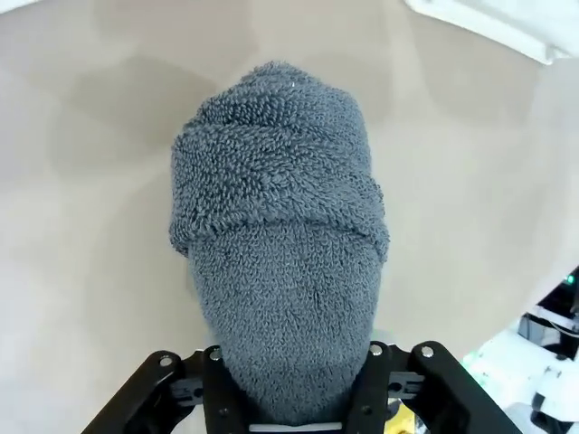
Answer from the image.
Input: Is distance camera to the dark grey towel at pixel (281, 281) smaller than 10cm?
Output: yes
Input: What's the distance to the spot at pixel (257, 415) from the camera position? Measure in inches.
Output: 3.5in
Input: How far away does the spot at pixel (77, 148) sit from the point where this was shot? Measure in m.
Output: 0.133m
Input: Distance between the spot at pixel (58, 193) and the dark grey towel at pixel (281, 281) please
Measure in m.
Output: 0.124m
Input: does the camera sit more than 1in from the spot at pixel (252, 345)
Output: yes
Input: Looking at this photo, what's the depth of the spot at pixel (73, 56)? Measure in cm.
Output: 12.3cm
